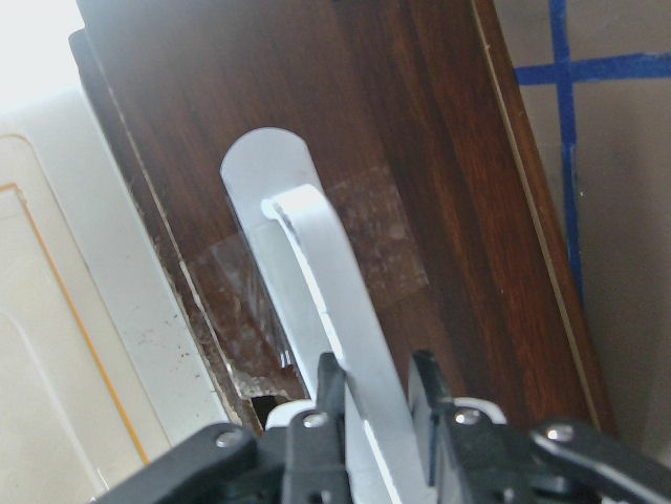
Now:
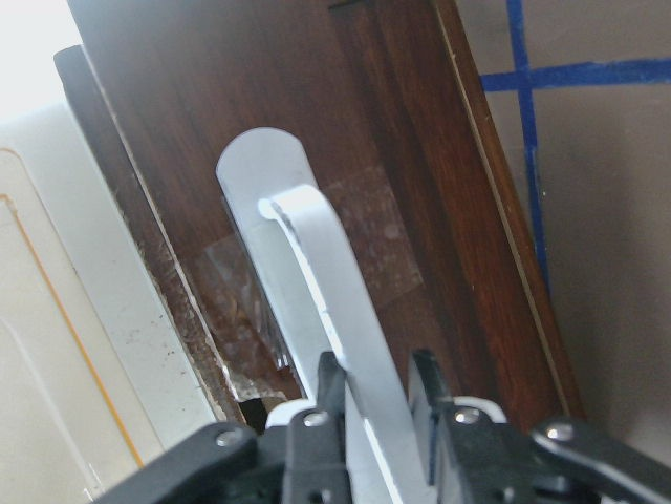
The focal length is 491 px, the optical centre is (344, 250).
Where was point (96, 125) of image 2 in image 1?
[112, 112]
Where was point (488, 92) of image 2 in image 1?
[522, 86]
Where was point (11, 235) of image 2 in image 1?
[19, 227]
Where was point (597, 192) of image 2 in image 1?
[641, 193]
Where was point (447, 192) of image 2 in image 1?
[477, 191]
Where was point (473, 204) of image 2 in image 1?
[504, 203]
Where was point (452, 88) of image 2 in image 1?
[485, 81]
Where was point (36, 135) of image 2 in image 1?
[48, 122]
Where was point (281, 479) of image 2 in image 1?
on the gripper
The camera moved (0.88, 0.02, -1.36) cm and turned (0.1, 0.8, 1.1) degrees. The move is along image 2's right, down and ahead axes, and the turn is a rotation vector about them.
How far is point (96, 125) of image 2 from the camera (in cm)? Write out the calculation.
In image 1: (112, 112)
Lens distortion: small
Corrected for the turn = (112, 112) rotated by (-0.1, -0.8, -1.1) degrees = (101, 117)
Disparity in y = 117 - 125 = -8 px, too small to triangulate
Depth: about 21.5 cm
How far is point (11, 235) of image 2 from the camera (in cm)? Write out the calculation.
In image 1: (19, 227)
Lens distortion: small
Corrected for the turn = (19, 227) rotated by (-0.1, -0.8, -1.1) degrees = (9, 234)
Disparity in x = 9 - 11 = -2 px, too small to triangulate
Depth: about 21.0 cm
